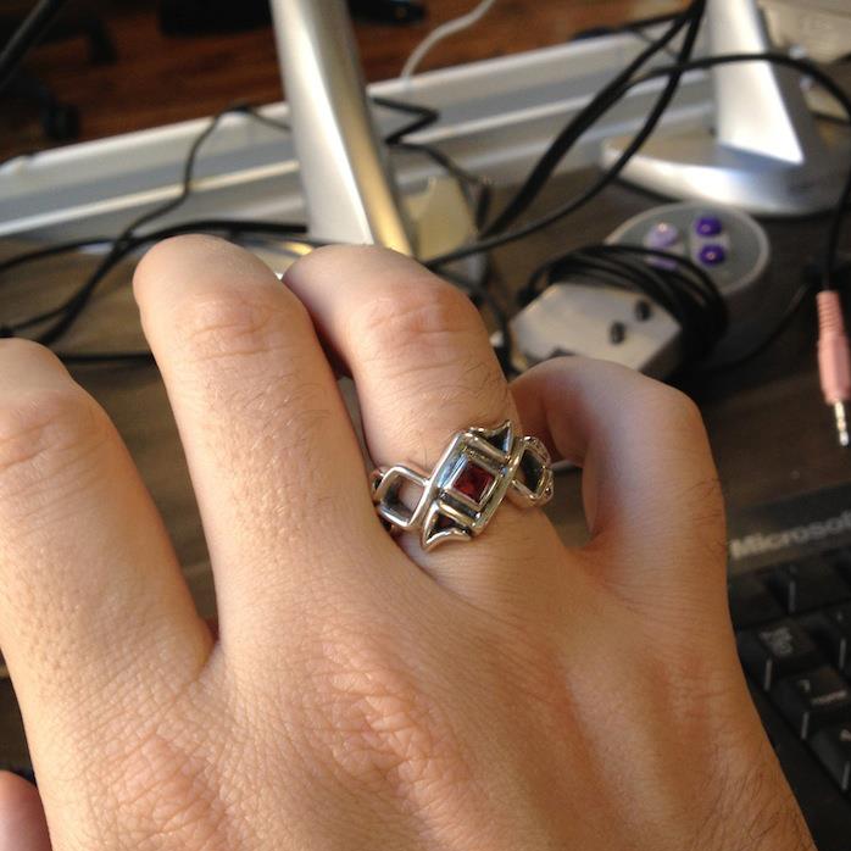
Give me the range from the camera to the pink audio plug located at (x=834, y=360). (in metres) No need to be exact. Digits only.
0.40
